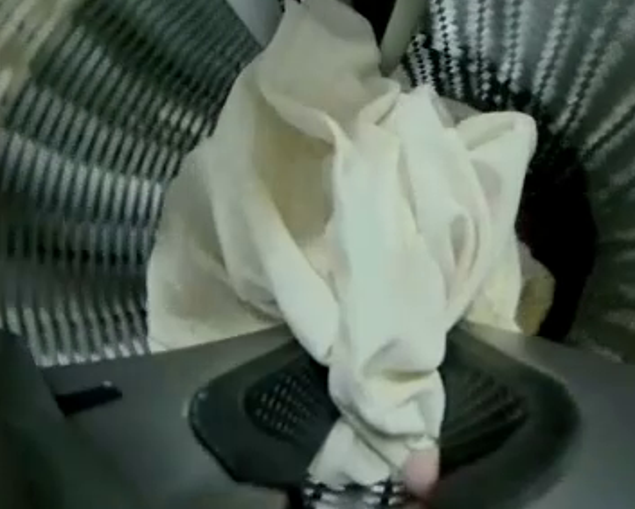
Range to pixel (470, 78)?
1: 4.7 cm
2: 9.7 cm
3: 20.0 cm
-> 3
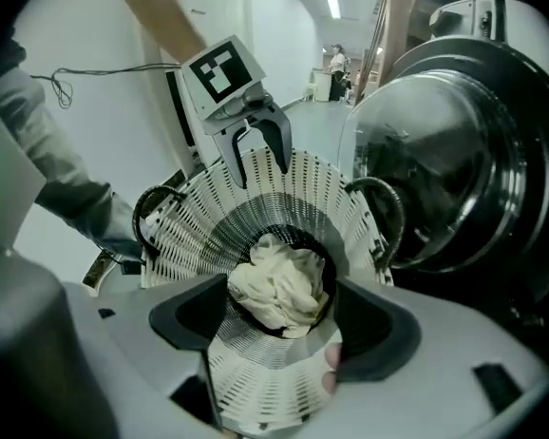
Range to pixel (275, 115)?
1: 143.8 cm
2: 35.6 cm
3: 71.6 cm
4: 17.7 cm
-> 4
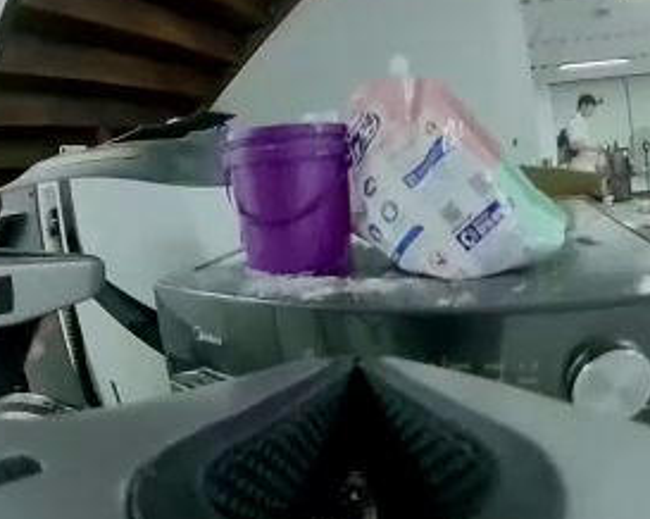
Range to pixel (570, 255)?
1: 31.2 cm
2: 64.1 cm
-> 1
